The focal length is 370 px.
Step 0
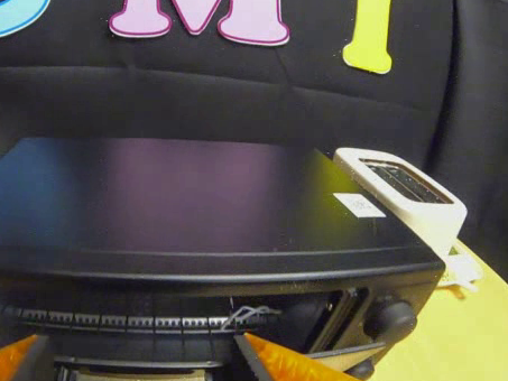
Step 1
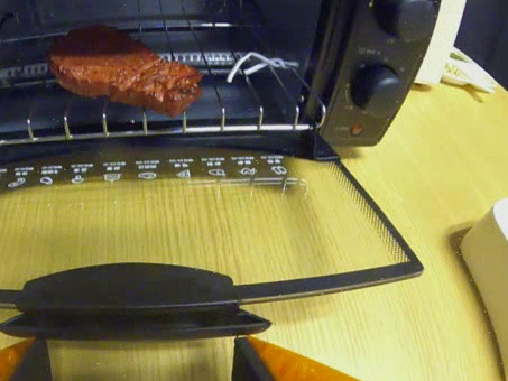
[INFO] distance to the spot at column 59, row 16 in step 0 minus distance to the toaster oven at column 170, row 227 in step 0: 12.8 inches.
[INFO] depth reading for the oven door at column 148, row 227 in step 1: 8.5 inches.
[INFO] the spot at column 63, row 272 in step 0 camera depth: 6.0 inches.
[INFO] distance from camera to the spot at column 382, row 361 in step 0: 13.6 inches.
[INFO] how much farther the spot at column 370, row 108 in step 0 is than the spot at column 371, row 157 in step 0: 13.2 inches.
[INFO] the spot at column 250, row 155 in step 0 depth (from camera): 13.4 inches.
